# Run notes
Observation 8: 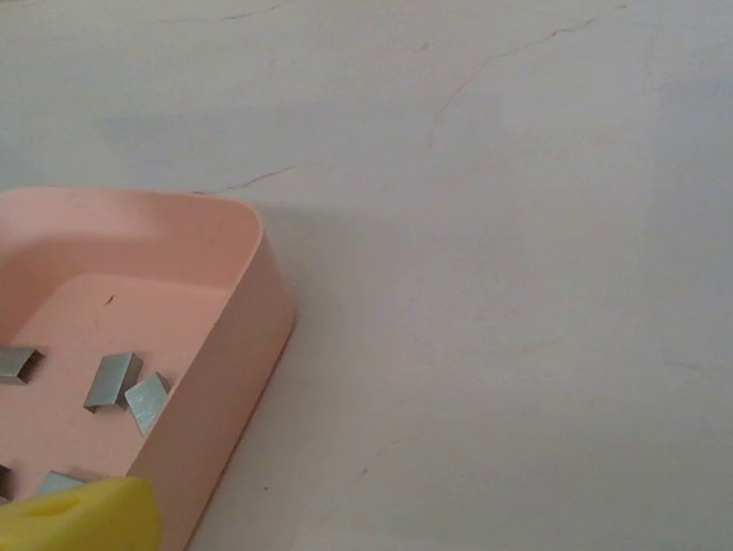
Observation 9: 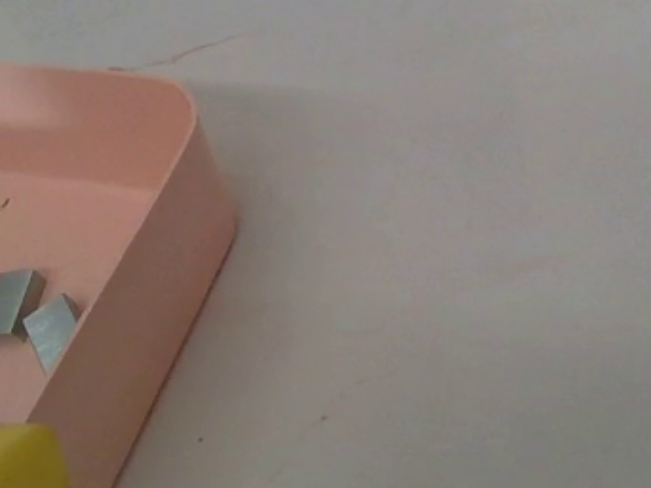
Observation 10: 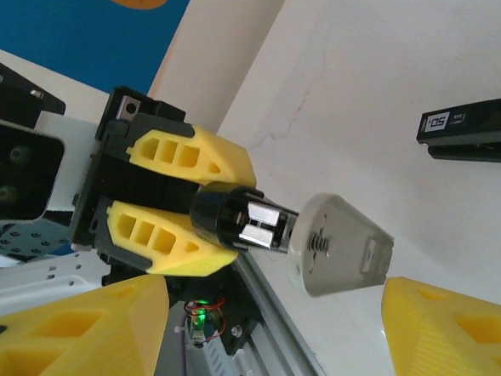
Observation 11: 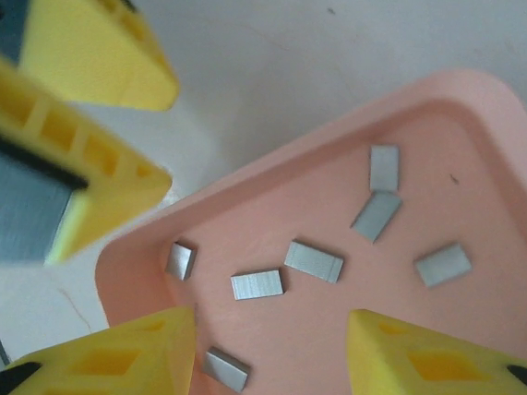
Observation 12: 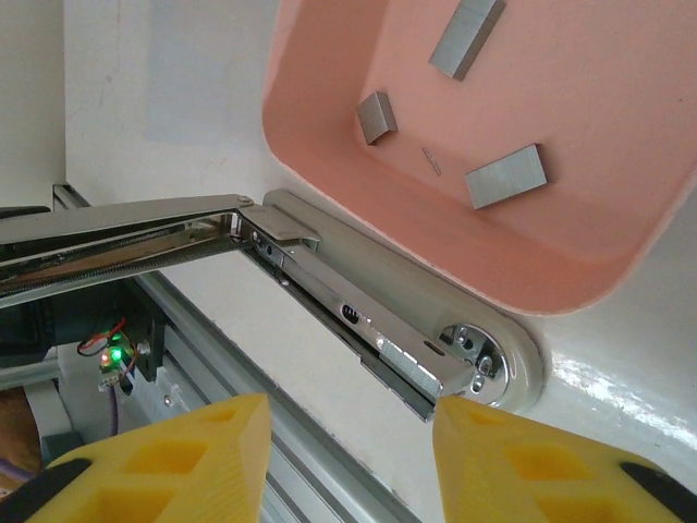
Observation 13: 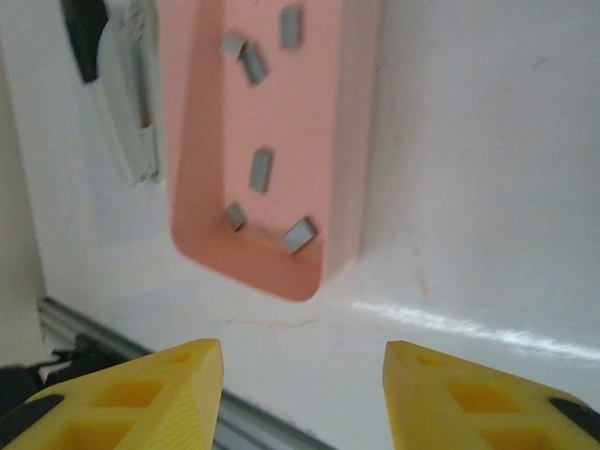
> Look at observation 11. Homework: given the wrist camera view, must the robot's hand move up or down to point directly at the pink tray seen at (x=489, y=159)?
up
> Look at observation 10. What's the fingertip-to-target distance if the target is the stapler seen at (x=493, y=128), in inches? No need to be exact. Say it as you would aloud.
seven inches
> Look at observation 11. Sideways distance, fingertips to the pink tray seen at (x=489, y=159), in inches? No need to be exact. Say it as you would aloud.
right four inches
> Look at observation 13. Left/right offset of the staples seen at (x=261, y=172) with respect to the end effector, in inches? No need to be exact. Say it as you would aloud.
left one inch
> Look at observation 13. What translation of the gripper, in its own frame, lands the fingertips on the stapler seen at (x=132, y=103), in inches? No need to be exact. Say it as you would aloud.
left five inches; up one inch; forward nine inches
